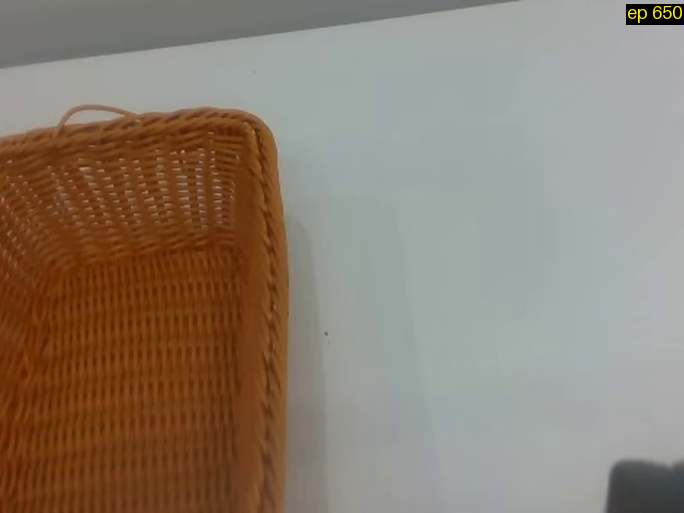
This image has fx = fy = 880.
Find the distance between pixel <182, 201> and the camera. 21.0 inches.
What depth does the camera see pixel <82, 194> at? 20.6 inches.
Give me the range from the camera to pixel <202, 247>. 21.6 inches.
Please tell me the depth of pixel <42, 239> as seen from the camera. 21.0 inches.
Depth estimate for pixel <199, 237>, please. 21.6 inches.
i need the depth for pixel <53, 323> 20.3 inches.
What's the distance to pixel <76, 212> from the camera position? 20.9 inches.
